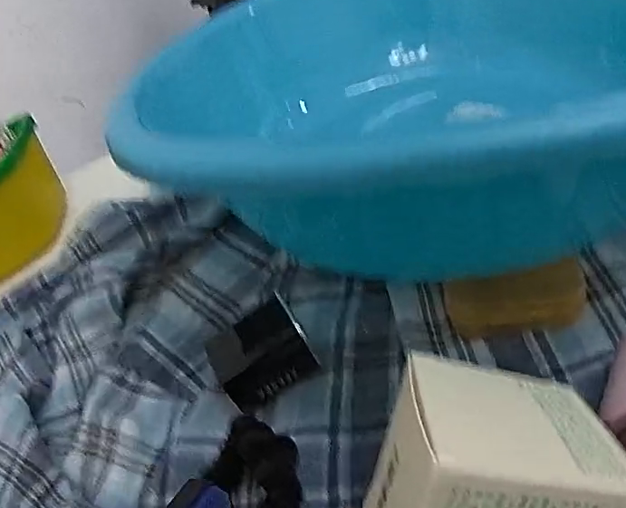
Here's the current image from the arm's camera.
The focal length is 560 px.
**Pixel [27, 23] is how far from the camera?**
97.4 centimeters

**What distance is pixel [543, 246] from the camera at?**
20.0 centimeters

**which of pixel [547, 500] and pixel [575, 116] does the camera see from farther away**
pixel [575, 116]

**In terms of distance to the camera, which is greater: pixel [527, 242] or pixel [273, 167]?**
pixel [527, 242]

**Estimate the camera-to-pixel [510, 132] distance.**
13.0 centimeters

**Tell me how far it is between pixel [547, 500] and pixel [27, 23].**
121.8 centimeters

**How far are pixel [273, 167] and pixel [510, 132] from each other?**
6.3 centimeters

